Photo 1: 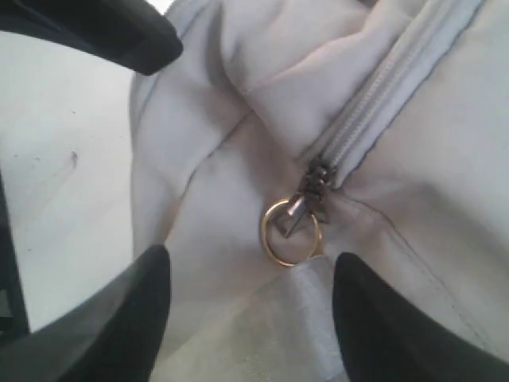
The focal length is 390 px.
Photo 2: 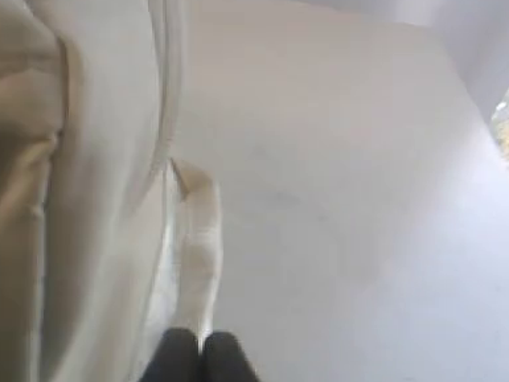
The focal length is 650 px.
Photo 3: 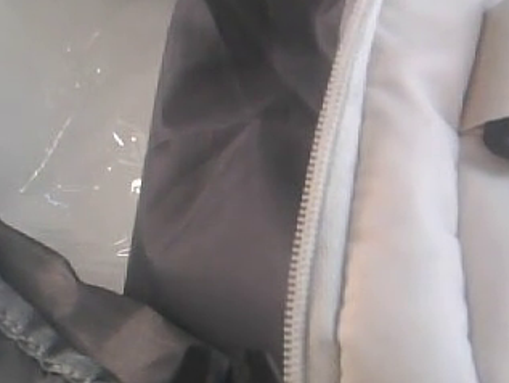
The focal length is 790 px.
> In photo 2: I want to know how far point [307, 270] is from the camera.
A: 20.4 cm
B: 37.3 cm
B: 37.3 cm
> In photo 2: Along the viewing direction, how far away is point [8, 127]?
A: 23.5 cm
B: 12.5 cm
B: 12.5 cm
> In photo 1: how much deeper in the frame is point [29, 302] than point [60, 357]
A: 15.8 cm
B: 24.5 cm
B: 24.5 cm
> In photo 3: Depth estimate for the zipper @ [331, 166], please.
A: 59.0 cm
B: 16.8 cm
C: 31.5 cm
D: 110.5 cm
B: 16.8 cm
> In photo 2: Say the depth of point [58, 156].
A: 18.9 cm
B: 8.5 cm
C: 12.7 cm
C: 12.7 cm
